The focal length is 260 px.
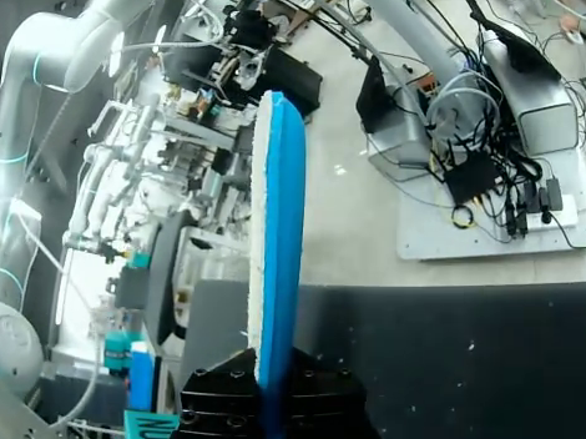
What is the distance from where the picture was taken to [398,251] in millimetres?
954

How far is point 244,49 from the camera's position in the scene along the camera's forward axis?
3.055 m

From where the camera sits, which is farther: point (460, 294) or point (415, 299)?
point (415, 299)

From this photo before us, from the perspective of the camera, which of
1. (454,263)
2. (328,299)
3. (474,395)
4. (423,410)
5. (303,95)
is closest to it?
(474,395)

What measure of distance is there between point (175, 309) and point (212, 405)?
1.297 metres

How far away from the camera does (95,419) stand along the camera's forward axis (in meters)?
0.996

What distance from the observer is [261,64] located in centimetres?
174.7

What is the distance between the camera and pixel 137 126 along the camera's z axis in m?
1.507

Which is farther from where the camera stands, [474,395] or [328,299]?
[328,299]

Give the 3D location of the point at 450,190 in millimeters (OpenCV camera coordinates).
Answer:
(552, -118, 804)

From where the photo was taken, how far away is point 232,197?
276.3cm

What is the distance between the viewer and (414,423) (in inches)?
5.45

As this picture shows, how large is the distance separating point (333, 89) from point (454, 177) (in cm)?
145.7

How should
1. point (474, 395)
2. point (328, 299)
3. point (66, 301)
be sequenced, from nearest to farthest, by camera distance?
point (474, 395) < point (328, 299) < point (66, 301)

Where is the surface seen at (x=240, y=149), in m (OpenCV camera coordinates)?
(-0.376, -0.521, 1.855)

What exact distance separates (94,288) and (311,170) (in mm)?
3899

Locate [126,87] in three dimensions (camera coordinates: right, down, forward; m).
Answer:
(-2.956, -2.569, 3.723)

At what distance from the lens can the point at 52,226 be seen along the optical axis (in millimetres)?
3246

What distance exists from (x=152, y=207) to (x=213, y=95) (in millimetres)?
2200

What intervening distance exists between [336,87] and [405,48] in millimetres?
687

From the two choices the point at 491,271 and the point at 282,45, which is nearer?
the point at 491,271

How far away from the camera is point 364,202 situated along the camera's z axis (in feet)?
4.241

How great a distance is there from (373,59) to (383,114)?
0.704 feet
